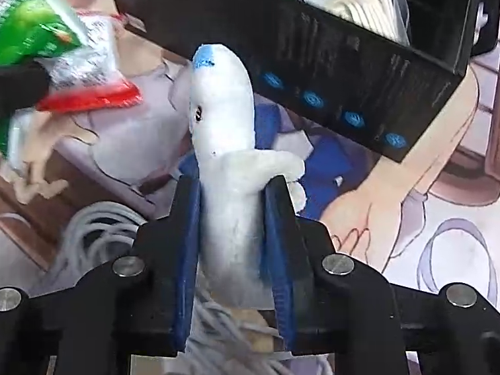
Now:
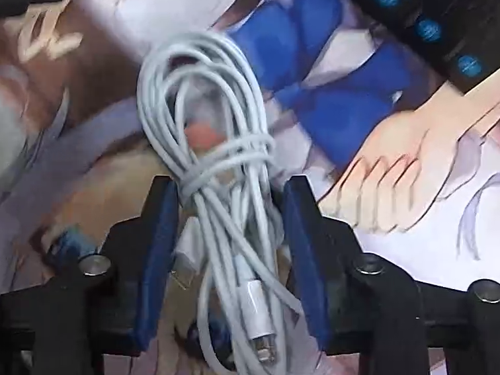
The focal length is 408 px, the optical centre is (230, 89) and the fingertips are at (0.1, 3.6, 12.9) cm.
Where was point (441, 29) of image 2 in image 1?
[362, 118]
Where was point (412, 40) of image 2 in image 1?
[344, 129]
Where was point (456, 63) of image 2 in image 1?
[385, 140]
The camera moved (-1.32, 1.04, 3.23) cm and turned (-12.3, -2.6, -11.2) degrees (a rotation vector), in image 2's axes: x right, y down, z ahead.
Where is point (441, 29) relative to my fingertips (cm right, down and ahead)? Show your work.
Match in image 1: (362, 118)
Lens distortion: too large to triangulate
Depth by eye ≈ 13.9 cm
Right of the camera ≈ 8.0 cm
Down from the camera ≈ -2.3 cm
From the fingertips = (right, down, depth) - fingertips = (8.0, -2.3, 13.9) - (0.1, 3.6, 12.9) = (7.9, -5.9, 1.0) cm
Would closing now pinch that exact spot? no
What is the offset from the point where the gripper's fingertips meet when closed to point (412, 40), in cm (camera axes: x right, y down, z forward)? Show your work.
Match in image 1: (344, 129)
Lens distortion: too large to triangulate
Depth by eye ≈ 15.6 cm
Right of the camera ≈ 7.5 cm
Down from the camera ≈ -2.0 cm
From the fingertips = (right, down, depth) - fingertips = (7.5, -2.0, 15.6) - (0.1, 3.6, 12.9) = (7.4, -5.6, 2.7) cm
Would closing now pinch that exact spot? no
